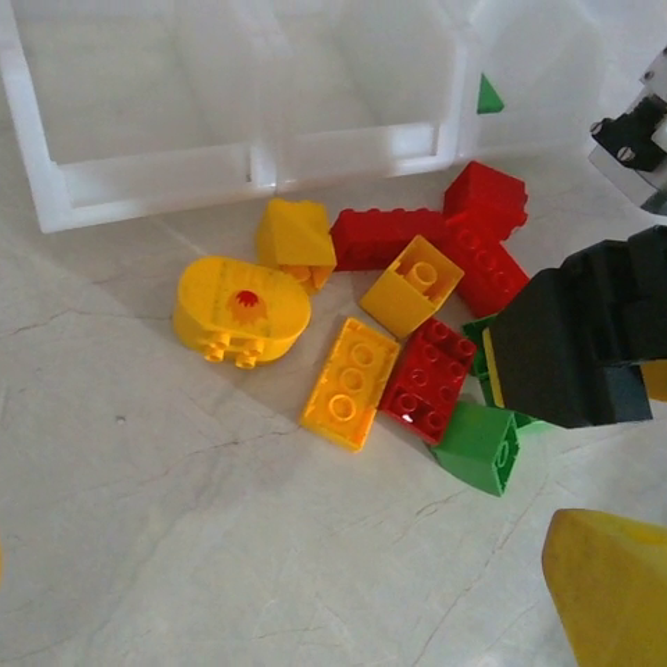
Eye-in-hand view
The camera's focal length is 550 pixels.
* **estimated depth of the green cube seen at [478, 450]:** 25.8 cm
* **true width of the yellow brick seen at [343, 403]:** 3.1 cm
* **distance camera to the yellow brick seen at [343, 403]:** 26.9 cm
